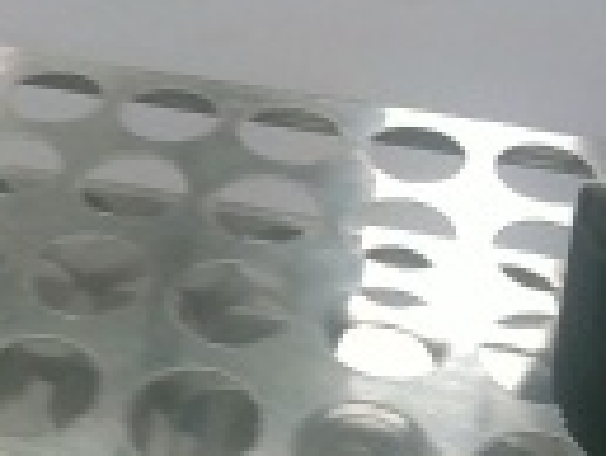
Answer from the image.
What's the as-the-crow-flies distance from the surface at (570, 340) to the surface at (551, 110)? Reply in plain English.
That's roughly 9.7 in.
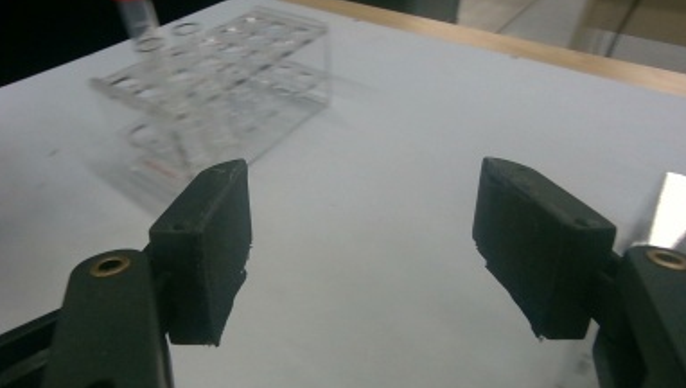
What's the as-the-crow-flies distance from the surface at (148, 151) to the surface at (352, 220)? Reply in plain English.
That's roughly 5.6 in.
